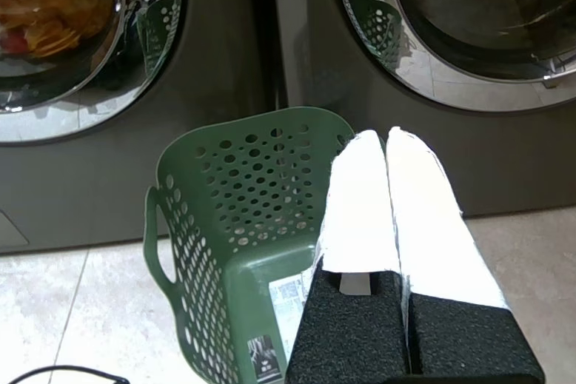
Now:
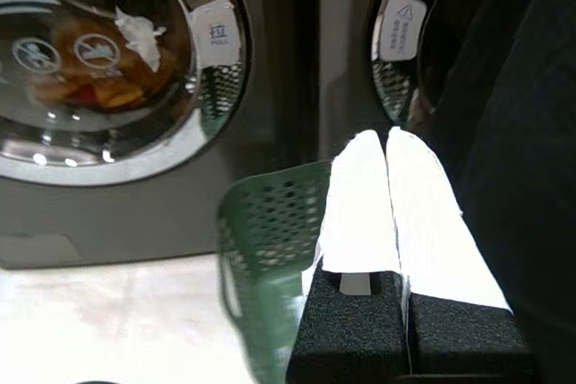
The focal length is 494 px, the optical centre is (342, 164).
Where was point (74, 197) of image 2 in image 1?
[3, 161]
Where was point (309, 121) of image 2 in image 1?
[272, 59]
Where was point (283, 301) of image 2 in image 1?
[256, 287]
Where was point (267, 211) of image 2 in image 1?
[230, 175]
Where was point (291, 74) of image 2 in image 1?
out of view
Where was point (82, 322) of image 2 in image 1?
[23, 315]
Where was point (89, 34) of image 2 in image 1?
out of view
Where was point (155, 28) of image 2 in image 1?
out of view
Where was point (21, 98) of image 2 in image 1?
out of view
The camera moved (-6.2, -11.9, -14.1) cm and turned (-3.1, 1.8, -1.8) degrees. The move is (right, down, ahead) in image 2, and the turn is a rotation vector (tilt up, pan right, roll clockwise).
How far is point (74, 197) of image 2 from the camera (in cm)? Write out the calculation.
Match in image 1: (3, 161)
Lens distortion: small
With the camera's turn undone = (3, 161) rotated by (3.1, -1.8, 1.8) degrees = (-21, 123)
Parallax in x = -21 - 74 = -95 px
Pixels from centre = -21 - 342 = -363 px
Depth = (focal length · move right - pixels from centre · move ahead) / parallax = (494 · (-6.2) - (-363) · (-14.1)) / (-95) = (-3062.8 - 5118.3) / (-95) = -8181.1 / (-95) = 86.1 cm
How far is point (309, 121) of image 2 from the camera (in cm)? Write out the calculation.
Match in image 1: (272, 59)
Lens distortion: small
With the camera's turn undone = (272, 59) rotated by (3.1, -1.8, 1.8) degrees = (259, 28)
Parallax in y = 28 - 121 = -93 px
Pixels from centre = 28 - 164 = -136 px
Depth = (focal length · move down - pixels from centre · move ahead) / parallax = (494 · (-11.9) - (-136) · (-14.1)) / (-93) = (-5878.6 - 1917.6) / (-93) = -7796.2 / (-93) = 83.8 cm
